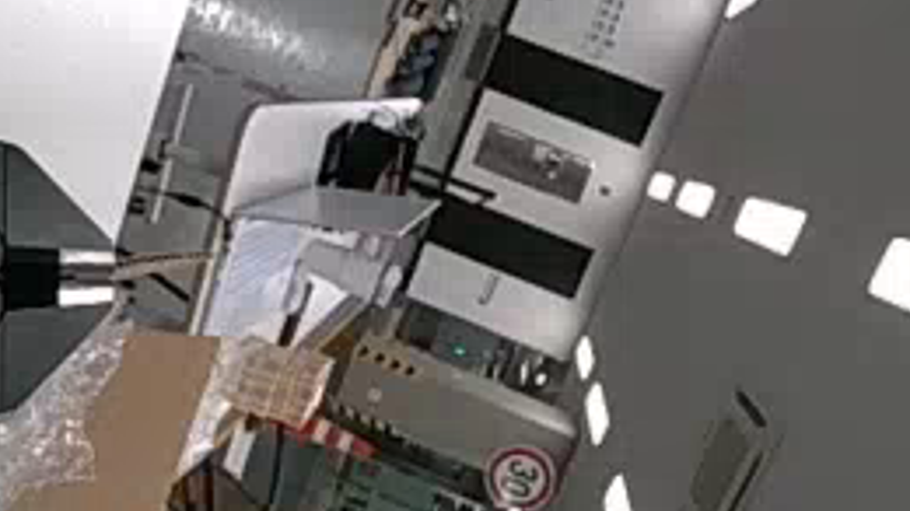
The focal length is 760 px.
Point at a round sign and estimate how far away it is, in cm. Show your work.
Position in the image: (523, 467)
Endpoints: (488, 479), (554, 479)
Apparent size = 554 - 488 = 66 px
Real size ≈ 43.8 cm
Distance from the camera = focal length · real size / apparent size = 760 · 43.8 / 66 = 504.4 cm
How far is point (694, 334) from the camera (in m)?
5.814
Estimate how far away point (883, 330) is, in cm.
324.6
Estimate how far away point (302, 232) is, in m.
1.446
